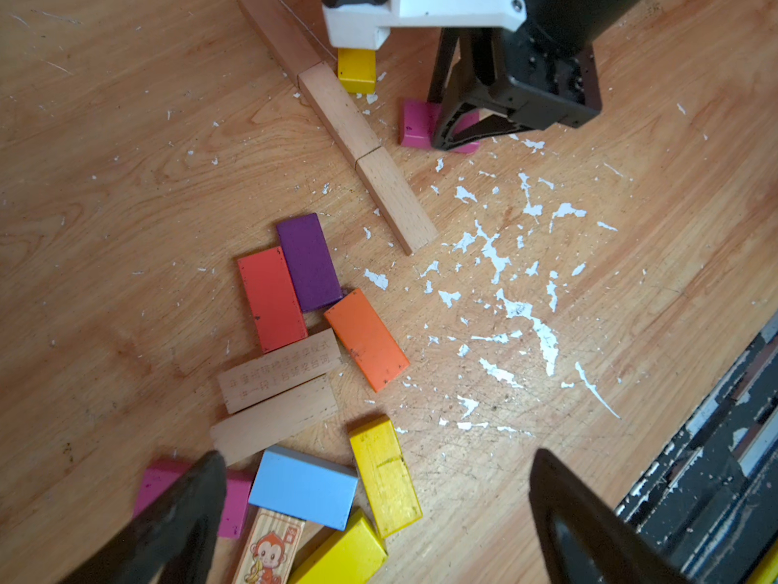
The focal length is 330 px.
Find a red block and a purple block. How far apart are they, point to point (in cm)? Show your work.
Red block: pixel (270, 299), depth ≈ 21.6 cm
Purple block: pixel (309, 260), depth ≈ 22.5 cm
Offset across the image ≈ 3.4 cm
Depth offset = 22.5 - 21.6 = 0.9 cm
Total distance = sqrt(offset across the image^2 + depth offset^2) = sqrt(3.4^2 + 0.9^2) = 3.5 cm
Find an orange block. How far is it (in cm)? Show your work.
Position in the image: (367, 340)
Edge pixels: (341, 301), (393, 379)
Span in the image = sqrt((393 - 341)^2 + (379 - 301)^2) = 94 px
True span ≈ 6.0 cm
Distance = focal length * true span / span in the image = 330 * 6.0 / 94 = 21.1 cm
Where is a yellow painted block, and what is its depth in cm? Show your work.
Position in the image: (385, 489)
Edge pixels: (362, 482), (407, 467)
Span in the image = sqrt((407 - 362)^2 + (482 - 467)^2) = 47 px
True span ≈ 2.9 cm
Distance = focal length * true span / span in the image = 330 * 2.9 / 47 = 20.4 cm
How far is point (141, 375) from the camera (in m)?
0.210
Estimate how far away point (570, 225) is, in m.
0.275
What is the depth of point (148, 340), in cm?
21.4
